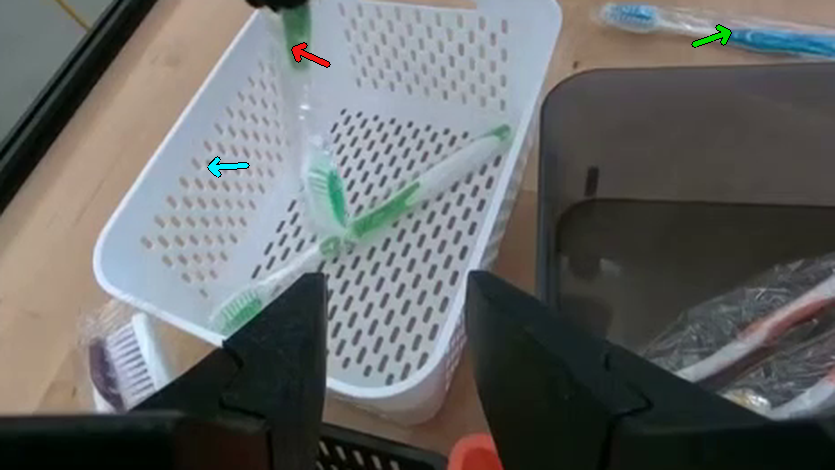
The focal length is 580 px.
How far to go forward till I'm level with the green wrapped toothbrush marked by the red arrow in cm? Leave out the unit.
10.3

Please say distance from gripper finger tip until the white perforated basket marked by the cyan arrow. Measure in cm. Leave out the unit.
19.0

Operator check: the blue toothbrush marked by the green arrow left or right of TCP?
right

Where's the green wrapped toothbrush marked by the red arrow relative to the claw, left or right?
left

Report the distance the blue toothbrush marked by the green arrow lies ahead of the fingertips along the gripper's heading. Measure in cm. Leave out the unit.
22.7

